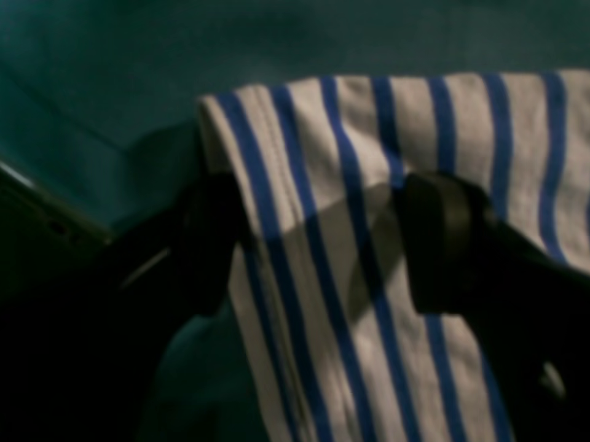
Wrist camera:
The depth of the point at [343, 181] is 101 mm.
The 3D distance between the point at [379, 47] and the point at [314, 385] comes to 111 mm.
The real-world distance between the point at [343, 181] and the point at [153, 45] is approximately 76 mm.
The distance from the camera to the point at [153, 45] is 113 mm.
